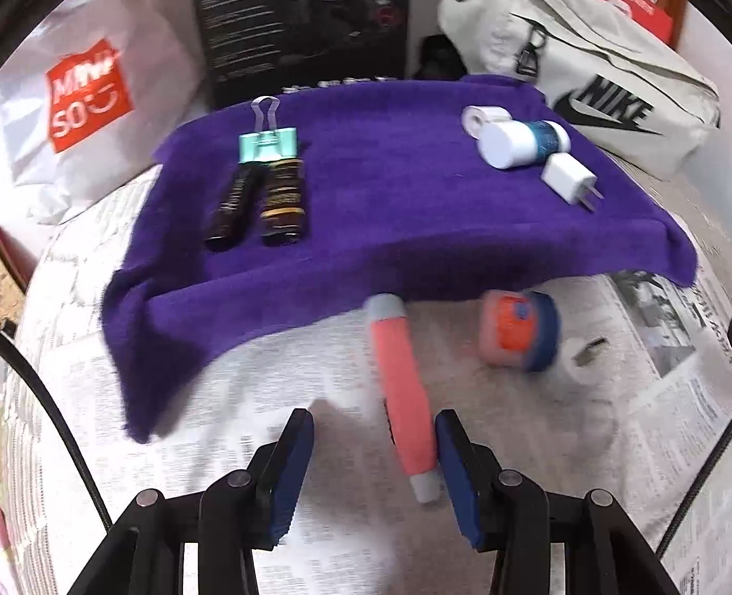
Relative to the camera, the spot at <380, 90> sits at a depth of 24 cm.
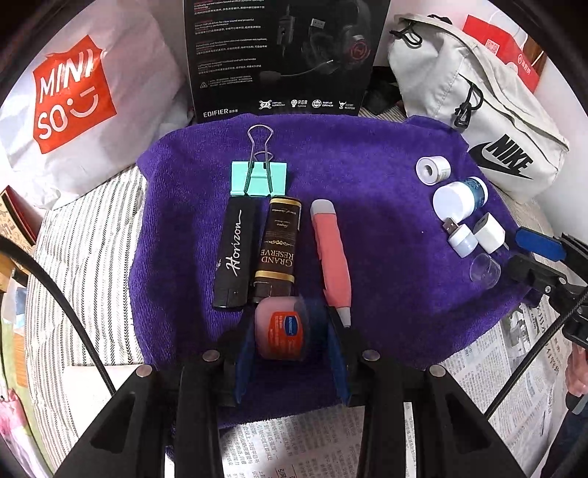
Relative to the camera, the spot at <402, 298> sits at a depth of 14 cm.
